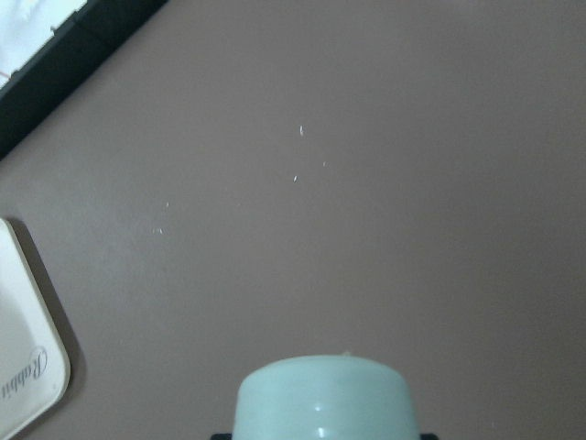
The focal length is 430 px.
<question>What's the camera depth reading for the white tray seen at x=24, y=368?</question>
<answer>roughly 43.5 cm</answer>
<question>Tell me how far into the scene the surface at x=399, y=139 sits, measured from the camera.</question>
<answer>roughly 35.1 cm</answer>
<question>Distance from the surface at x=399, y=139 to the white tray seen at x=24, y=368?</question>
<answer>roughly 43.2 cm</answer>
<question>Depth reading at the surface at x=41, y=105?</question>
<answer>roughly 46.9 cm</answer>
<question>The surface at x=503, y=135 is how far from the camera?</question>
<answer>roughly 32.6 cm</answer>
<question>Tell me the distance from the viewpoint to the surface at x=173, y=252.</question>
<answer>roughly 40.8 cm</answer>
